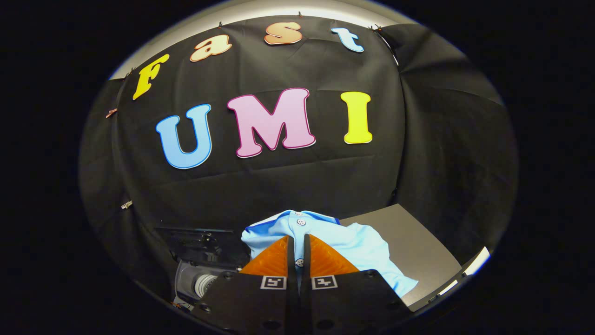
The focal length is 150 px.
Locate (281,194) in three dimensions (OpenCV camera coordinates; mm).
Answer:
(-97, 119, 746)

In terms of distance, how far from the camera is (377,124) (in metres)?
0.69

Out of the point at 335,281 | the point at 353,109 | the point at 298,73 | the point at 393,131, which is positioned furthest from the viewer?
the point at 393,131

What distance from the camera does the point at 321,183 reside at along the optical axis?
2.509 ft

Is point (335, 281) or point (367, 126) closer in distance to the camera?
point (335, 281)

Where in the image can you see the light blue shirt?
[358, 246]

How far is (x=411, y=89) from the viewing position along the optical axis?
0.57m

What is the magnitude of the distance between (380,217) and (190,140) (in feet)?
2.64

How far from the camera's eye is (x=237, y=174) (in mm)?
667

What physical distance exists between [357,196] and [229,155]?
2.364 ft

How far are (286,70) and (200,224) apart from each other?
1040 millimetres

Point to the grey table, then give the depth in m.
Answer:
(408, 242), 0.231 m

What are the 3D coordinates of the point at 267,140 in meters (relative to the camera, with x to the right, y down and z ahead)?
(-0.147, -0.168, 0.644)

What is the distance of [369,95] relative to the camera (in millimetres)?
621

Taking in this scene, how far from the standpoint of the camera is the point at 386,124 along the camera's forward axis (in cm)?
69.1

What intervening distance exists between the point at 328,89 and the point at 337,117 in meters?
0.16

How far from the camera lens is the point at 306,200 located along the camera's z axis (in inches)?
30.82

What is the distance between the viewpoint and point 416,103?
1.914ft
